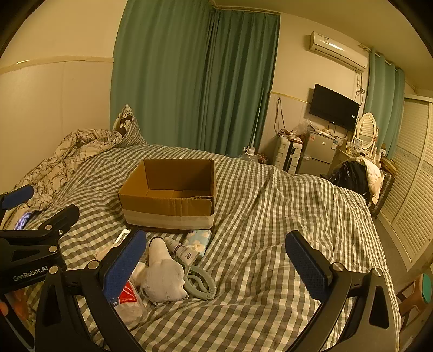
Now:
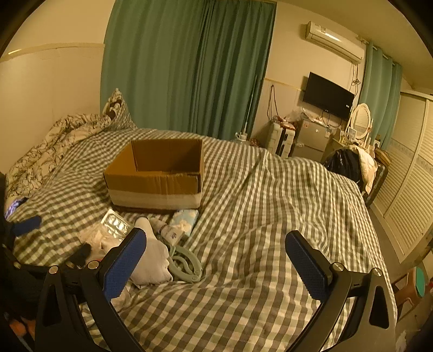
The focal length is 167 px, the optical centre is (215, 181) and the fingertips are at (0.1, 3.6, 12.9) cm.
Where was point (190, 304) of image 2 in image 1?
[206, 320]
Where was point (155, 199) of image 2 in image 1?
[169, 220]
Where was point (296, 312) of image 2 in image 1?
[303, 326]
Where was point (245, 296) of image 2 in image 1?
[257, 312]
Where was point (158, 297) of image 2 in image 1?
[175, 314]
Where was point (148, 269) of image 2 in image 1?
[163, 287]
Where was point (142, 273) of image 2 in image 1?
[158, 290]
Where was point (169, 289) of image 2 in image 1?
[185, 306]
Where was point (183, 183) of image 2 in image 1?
[197, 206]
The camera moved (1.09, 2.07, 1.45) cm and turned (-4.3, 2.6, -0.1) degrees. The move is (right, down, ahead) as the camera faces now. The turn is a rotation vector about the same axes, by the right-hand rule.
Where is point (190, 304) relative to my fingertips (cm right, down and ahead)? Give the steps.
Same point in image 1: (206, 320)
Lens distortion: too large to triangulate
Depth ≈ 16.3 cm
Right of the camera ≈ -3.1 cm
Down from the camera ≈ 15.1 cm
Offset = (right, down, depth) − fingertips = (-3.1, 15.1, 16.3) − (0.1, 3.6, 12.9) = (-3.2, 11.5, 3.4) cm
Between the fingers? no
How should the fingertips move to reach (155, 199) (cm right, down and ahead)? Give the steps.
Same point in image 1: (169, 220)
Lens distortion: small
With the camera's turn undone = (169, 220) rotated by (4.3, -2.6, 0.1) degrees = (161, 207)
Parallax in y = 207 − 199 = 8 px, too small to triangulate
Depth ≈ 34.2 cm
Right of the camera ≈ -13.1 cm
Down from the camera ≈ 3.8 cm
Offset = (right, down, depth) − fingertips = (-13.1, 3.8, 34.2) − (0.1, 3.6, 12.9) = (-13.2, 0.2, 21.3) cm
Between the fingers? no
